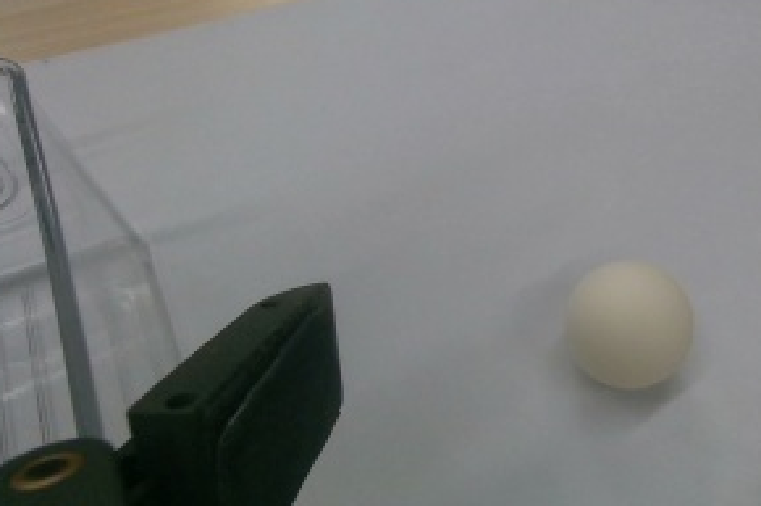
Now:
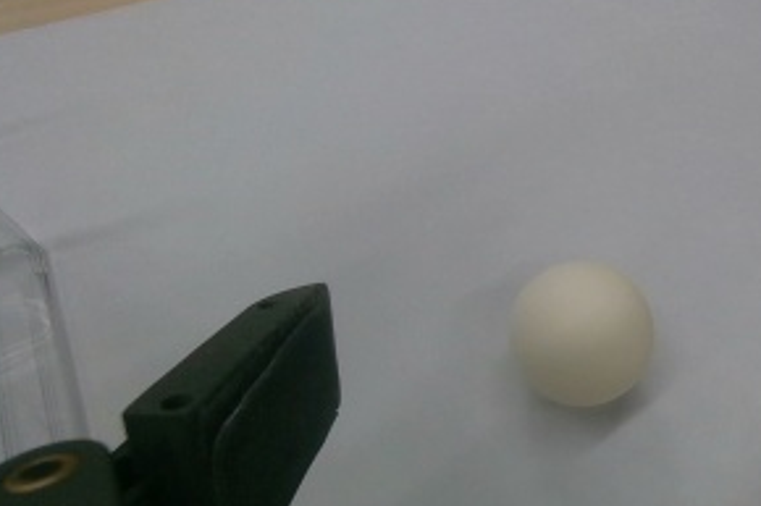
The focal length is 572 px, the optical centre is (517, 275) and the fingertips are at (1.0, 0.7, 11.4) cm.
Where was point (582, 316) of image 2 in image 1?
[627, 310]
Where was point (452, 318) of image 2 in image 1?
[507, 312]
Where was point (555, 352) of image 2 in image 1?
[606, 342]
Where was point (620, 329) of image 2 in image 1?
[661, 323]
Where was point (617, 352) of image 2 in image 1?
[658, 344]
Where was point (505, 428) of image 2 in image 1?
[556, 411]
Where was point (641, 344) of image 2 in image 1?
[680, 337]
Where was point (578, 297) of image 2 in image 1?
[624, 294]
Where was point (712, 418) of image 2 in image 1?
[740, 407]
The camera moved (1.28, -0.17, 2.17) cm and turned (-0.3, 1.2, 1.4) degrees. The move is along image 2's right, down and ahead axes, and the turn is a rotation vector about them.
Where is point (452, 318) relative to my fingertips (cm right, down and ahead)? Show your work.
In image 1: (507, 312)
Lens distortion: small
With the camera's turn undone = (507, 312) rotated by (0.3, -1.2, -1.4) degrees = (496, 309)
Parallax in x = 496 - 452 = 44 px
Pixels from centre = 496 - 517 = -21 px
Depth = (focal length · move right - pixels from centre · move ahead) / parallax = (572 · 1.28 - (-21) · 2.17) / 44 = (732.16 - (-45.57)) / 44 = 777.73 / 44 = 17.7 cm
Right of the camera = (x - centre x) · depth / focal length = (452 - 517) · 17.7 / 572 = -2.0 cm
Down from the camera = (y - centre y) · depth / focal length = (318 - 275) · 17.7 / 572 = 1.3 cm
From the fingertips = (right, down, depth) - fingertips = (-2.0, 1.3, 17.7) - (1.0, 0.7, 11.4) = (-3.0, 0.6, 6.3) cm
Would closing now pinch that exact spot? no
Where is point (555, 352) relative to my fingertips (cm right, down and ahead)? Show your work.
In image 1: (606, 342)
Lens distortion: small
With the camera's turn undone = (606, 342) rotated by (0.3, -1.2, -1.4) degrees = (595, 337)
Parallax in x = 595 - 555 = 40 px
Pixels from centre = 595 - 517 = 78 px
Depth = (focal length · move right - pixels from centre · move ahead) / parallax = (572 · 1.28 - 78 · 2.17) / 40 = (732.16 - 169.26) / 40 = 562.9 / 40 = 14.1 cm
Right of the camera = (x - centre x) · depth / focal length = (555 - 517) · 14.1 / 572 = 0.9 cm
Down from the camera = (y - centre y) · depth / focal length = (352 - 275) · 14.1 / 572 = 1.9 cm
From the fingertips = (right, down, depth) - fingertips = (0.9, 1.9, 14.1) - (1.0, 0.7, 11.4) = (-0.1, 1.2, 2.7) cm
Would closing now pinch that exact spot? no
